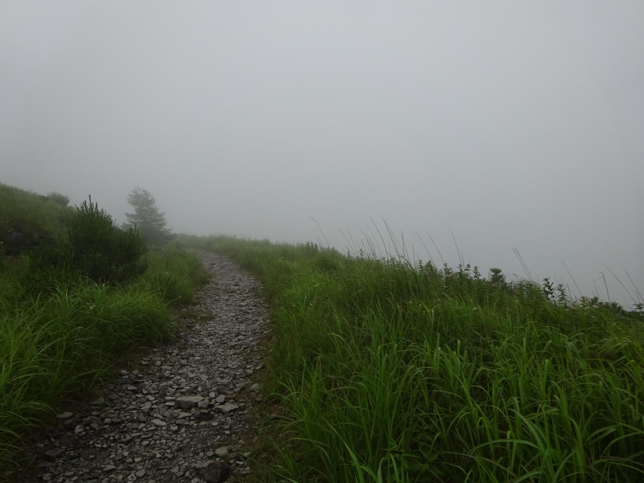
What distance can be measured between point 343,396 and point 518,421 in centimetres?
154

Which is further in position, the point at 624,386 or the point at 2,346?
the point at 2,346

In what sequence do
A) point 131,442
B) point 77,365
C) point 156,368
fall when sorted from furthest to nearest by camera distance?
1. point 156,368
2. point 77,365
3. point 131,442

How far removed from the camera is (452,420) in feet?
7.40

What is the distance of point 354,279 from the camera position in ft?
17.5

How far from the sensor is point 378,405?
226 cm

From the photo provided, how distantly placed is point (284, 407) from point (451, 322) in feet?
7.27

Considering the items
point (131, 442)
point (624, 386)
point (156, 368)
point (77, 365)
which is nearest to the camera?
point (624, 386)

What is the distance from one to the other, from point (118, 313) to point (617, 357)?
6304mm

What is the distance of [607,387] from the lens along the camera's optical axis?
2080mm

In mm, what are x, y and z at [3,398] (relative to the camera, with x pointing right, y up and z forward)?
(-2894, -1427, 2584)

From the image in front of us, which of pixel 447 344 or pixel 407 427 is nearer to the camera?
pixel 407 427

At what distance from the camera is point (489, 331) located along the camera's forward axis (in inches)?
126

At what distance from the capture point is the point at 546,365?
230 centimetres

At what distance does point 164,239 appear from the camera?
23078mm

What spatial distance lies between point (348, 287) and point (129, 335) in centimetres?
373

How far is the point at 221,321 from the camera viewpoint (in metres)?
6.45

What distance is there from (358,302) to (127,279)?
5514 mm

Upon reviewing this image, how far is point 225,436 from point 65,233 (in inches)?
372

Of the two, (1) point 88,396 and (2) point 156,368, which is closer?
(1) point 88,396

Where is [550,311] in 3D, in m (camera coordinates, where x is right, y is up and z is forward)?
(2.84, -0.87, 3.53)

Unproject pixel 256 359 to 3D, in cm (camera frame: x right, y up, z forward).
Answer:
(-108, -194, 467)

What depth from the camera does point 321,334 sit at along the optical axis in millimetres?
3973
